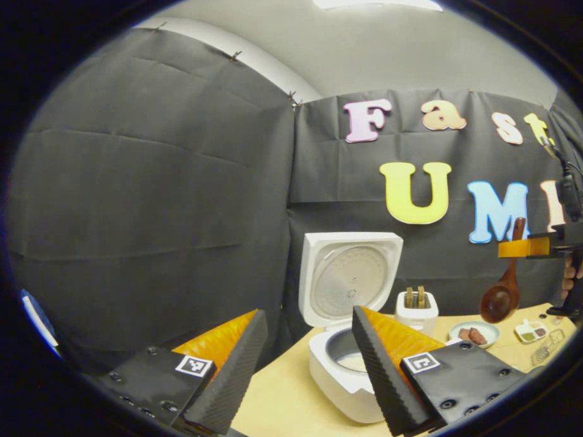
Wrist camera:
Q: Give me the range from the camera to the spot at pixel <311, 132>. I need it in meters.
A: About 1.281 m from the camera.
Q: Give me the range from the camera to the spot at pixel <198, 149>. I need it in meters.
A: About 0.724 m from the camera.
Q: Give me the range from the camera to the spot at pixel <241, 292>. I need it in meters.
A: About 0.821 m from the camera.
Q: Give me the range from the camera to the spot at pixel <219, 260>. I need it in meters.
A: About 0.765 m from the camera.
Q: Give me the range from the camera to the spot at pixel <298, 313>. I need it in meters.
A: About 1.013 m from the camera.
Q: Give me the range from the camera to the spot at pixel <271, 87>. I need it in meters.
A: About 1.189 m from the camera.
